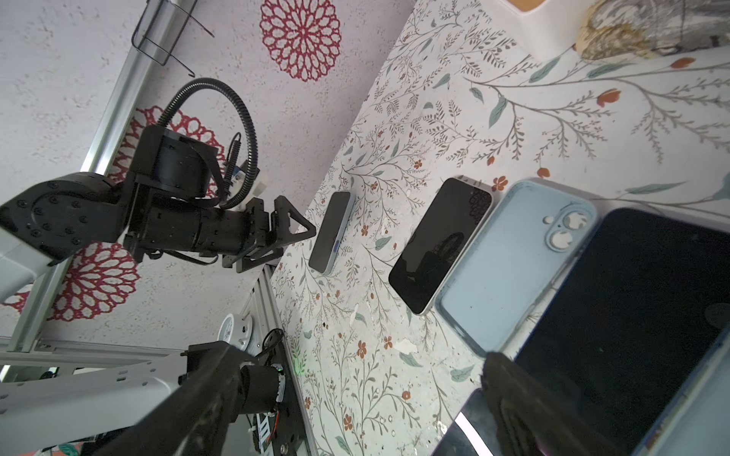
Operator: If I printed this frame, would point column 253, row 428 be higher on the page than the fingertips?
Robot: No.
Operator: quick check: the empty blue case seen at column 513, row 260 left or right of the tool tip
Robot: Easy: right.
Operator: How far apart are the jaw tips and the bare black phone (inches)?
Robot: It's 7.4 in.
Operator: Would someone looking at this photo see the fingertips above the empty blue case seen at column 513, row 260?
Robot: No.
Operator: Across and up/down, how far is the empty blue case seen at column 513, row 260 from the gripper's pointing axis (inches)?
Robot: Shift 5.4 in right and 1.8 in down.
